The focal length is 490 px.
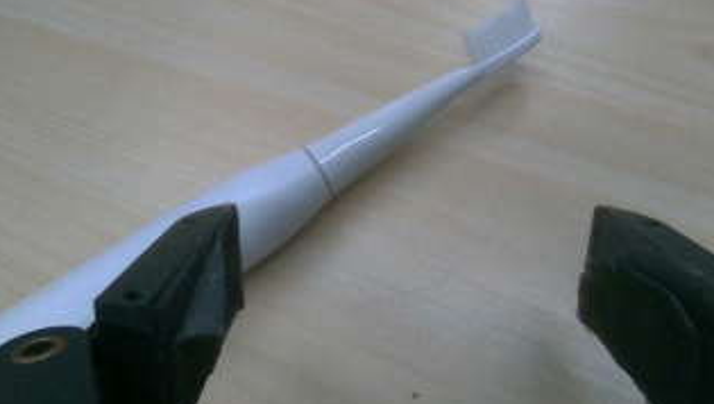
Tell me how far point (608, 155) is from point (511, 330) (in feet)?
0.21

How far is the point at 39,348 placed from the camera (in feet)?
0.21

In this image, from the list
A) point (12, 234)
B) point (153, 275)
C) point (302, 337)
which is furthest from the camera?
point (12, 234)

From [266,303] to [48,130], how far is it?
10.7cm

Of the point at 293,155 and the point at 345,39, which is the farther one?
the point at 345,39

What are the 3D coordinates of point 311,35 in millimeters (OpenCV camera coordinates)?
(-17, -63, 186)

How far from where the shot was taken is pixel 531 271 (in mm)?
136

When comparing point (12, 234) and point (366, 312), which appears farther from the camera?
point (12, 234)

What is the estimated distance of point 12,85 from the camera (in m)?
0.19

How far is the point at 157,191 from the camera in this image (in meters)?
0.16

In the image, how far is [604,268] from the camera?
3.46 inches

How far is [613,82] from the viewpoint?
16.2 cm

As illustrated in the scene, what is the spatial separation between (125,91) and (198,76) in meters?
0.03

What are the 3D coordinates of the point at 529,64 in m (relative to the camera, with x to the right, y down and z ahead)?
(0.060, -0.048, 0.170)

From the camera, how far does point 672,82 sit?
0.525 feet

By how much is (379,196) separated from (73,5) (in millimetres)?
160

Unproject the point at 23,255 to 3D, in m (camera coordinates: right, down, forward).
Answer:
(-0.103, 0.017, 0.154)

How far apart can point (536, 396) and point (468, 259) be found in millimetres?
39

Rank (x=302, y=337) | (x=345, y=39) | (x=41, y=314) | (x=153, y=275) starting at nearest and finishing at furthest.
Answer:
(x=153, y=275) < (x=41, y=314) < (x=302, y=337) < (x=345, y=39)

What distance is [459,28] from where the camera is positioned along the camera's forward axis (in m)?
0.18

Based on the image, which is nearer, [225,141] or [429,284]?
[429,284]

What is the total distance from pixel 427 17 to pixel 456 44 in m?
0.02

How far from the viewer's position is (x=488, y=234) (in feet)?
0.47
